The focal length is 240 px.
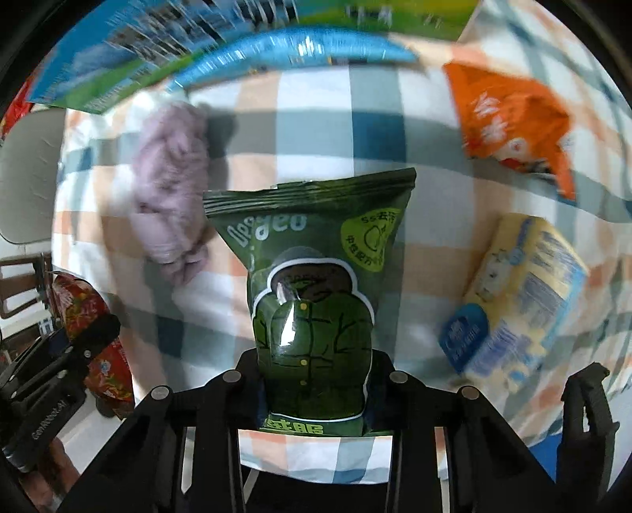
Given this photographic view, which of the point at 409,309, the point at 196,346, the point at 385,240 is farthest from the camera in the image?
the point at 196,346

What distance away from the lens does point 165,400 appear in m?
0.06

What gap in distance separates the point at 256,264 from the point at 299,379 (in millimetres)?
43

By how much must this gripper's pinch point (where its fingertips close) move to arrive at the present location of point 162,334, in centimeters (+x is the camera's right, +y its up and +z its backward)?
(-10.5, -0.9, -1.2)

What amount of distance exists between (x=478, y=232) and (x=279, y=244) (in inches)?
3.71

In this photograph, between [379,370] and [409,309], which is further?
[409,309]

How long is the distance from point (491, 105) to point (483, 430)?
0.430 feet

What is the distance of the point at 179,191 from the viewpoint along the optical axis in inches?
3.96

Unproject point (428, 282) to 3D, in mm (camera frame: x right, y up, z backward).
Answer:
(55, -7, -108)

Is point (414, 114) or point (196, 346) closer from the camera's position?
point (414, 114)

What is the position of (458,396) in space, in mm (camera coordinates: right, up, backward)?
(52, -46, -68)

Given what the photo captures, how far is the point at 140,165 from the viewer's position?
0.314 ft

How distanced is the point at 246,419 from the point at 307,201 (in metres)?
0.07

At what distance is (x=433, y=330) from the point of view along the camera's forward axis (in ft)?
0.37

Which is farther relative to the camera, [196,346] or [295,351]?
[196,346]

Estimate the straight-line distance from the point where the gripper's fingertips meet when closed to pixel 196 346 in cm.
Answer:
7.8

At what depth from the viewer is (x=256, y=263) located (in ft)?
0.27

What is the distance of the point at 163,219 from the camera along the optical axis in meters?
0.10

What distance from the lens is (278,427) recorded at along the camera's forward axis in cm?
8.3

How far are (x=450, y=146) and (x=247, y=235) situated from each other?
0.331ft

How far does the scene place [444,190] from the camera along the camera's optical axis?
9.8cm

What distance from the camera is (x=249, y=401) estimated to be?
7.2 cm

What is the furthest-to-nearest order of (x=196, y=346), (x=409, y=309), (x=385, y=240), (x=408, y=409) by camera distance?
1. (x=196, y=346)
2. (x=409, y=309)
3. (x=385, y=240)
4. (x=408, y=409)

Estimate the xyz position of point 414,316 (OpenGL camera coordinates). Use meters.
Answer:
(0.051, -0.024, -0.113)

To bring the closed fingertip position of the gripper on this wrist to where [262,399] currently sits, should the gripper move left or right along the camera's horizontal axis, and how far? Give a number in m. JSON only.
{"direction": "left", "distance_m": 0.019}

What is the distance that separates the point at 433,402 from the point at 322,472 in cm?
15.5

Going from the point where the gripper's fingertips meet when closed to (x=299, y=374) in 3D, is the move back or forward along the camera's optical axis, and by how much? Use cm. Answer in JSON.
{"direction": "back", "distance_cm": 5.0}
